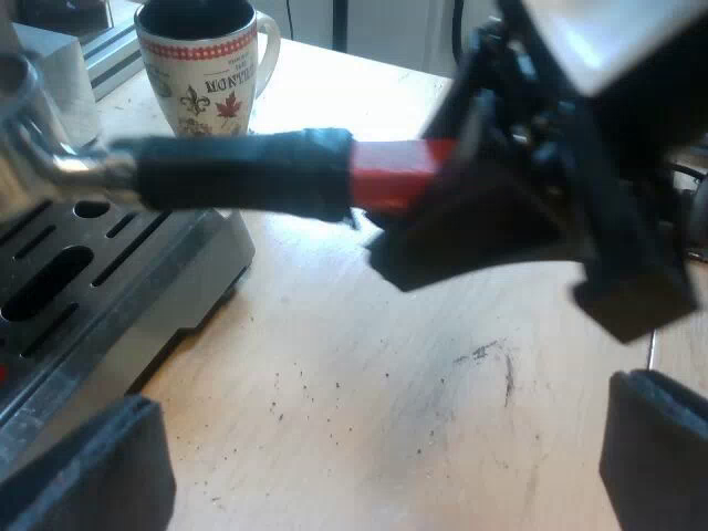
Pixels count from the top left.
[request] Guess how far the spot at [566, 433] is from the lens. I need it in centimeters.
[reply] 35.4
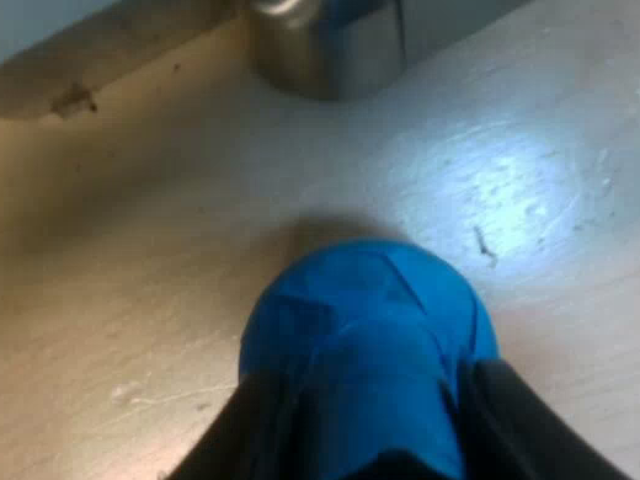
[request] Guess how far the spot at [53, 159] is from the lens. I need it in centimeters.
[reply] 16.9
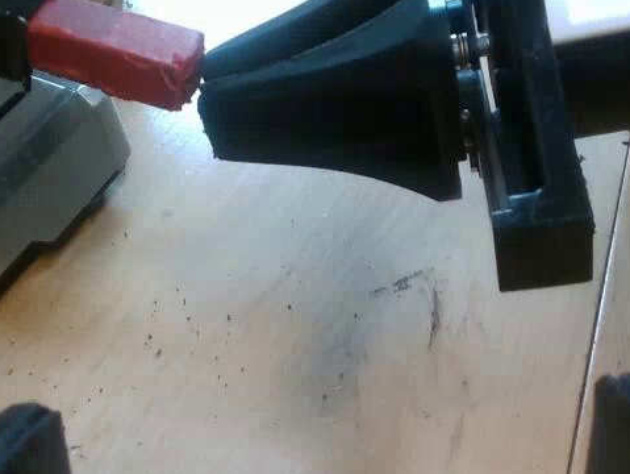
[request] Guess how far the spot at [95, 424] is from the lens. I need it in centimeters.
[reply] 31.3
